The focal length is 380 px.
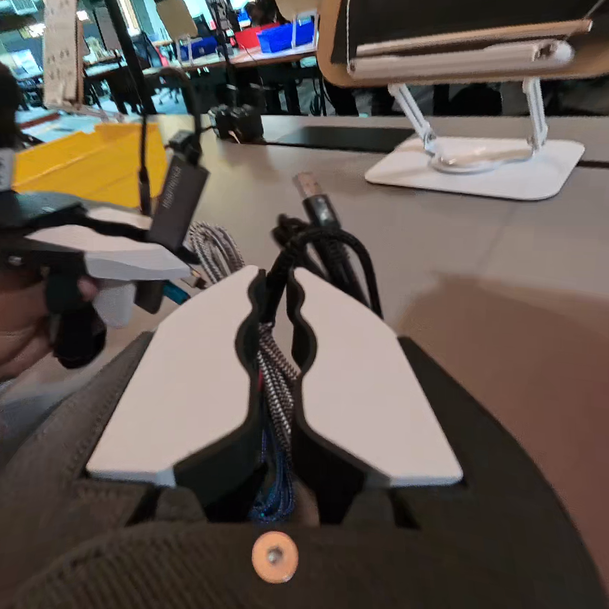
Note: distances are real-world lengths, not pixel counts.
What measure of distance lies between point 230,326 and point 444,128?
0.66 m

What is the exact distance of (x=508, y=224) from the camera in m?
0.39

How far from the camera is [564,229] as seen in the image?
0.37 metres

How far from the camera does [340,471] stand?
0.231ft

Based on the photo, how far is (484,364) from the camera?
265 millimetres

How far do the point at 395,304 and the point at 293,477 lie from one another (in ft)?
0.54

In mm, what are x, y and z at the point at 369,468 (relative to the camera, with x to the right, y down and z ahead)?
(11, 28, 68)

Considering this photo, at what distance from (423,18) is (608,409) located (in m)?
0.38

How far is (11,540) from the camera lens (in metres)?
0.05

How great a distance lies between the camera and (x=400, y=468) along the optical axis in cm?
6.8

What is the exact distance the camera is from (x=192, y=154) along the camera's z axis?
0.20m

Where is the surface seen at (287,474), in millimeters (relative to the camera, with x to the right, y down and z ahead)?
(-10, 88, 203)

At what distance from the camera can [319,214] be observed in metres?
0.15

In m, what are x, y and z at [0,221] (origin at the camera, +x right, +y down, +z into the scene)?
(-0.179, -0.049, 0.209)

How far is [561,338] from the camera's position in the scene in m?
0.27
